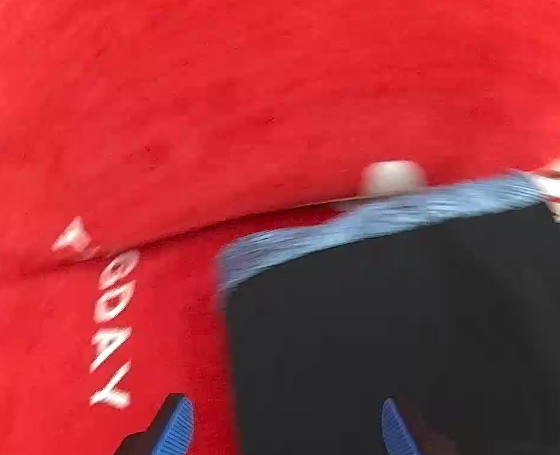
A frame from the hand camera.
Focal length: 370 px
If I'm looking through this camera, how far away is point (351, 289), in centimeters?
20.5
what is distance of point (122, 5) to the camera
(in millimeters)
166
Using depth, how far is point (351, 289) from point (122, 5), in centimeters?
21.1
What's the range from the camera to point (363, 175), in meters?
0.261
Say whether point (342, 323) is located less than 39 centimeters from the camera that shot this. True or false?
true
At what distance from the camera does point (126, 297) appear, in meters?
0.286
